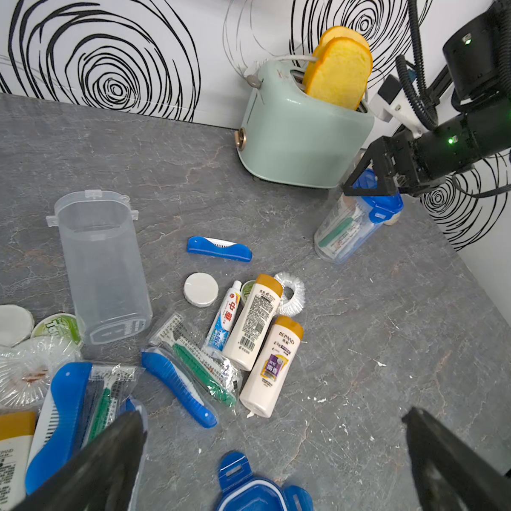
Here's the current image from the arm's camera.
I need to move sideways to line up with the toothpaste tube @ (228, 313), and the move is 5.7 centimetres to the left.
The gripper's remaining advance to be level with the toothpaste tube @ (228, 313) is 23.8 centimetres.
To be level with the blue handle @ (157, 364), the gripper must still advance 16.1 centimetres.
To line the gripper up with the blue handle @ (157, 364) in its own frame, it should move 12.2 centimetres to the left and 14.3 centimetres down.
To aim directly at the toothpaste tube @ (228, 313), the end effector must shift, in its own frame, down.
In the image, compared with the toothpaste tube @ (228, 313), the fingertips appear lower.
